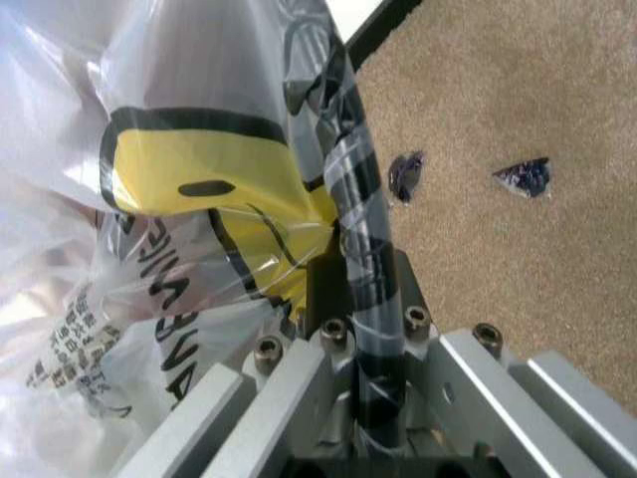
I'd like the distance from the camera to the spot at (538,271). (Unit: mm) 382
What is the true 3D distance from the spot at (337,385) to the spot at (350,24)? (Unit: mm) 511
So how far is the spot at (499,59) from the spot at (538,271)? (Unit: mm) 228
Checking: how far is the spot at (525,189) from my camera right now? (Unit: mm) 405
